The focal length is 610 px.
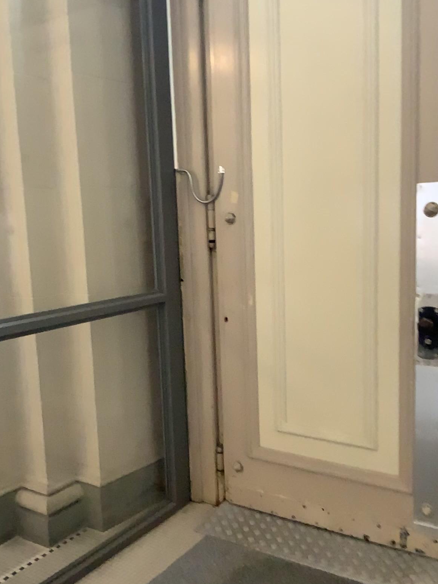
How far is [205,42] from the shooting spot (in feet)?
9.58

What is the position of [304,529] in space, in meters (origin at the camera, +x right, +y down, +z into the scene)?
(0.41, 1.13, 2.87)

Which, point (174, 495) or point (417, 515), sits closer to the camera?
point (417, 515)

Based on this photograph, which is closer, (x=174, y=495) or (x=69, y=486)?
(x=69, y=486)

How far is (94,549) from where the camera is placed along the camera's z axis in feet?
9.17

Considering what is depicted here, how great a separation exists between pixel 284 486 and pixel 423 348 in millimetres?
1008

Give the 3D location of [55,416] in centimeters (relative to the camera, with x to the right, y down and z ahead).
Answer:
(-81, 62, 298)

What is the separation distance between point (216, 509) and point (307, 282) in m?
1.29

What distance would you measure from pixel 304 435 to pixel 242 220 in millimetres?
1074

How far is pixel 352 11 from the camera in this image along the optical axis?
2.52 metres

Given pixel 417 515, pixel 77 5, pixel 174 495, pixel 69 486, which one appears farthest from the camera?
pixel 174 495

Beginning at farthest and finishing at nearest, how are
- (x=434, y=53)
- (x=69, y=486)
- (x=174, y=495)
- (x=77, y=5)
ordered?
(x=174, y=495) > (x=69, y=486) > (x=77, y=5) > (x=434, y=53)

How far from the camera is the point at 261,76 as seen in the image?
2778 millimetres

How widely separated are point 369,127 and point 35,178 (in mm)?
1549

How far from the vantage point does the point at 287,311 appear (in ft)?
9.37

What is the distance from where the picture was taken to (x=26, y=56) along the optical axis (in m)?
2.84

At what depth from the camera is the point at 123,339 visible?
10.1 feet

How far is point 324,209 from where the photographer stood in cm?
270

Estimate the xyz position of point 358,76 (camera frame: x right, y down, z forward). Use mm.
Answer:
(577, -894, 2546)

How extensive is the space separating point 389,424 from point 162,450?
122 centimetres

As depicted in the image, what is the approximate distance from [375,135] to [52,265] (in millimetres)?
1608

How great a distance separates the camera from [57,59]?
2854mm
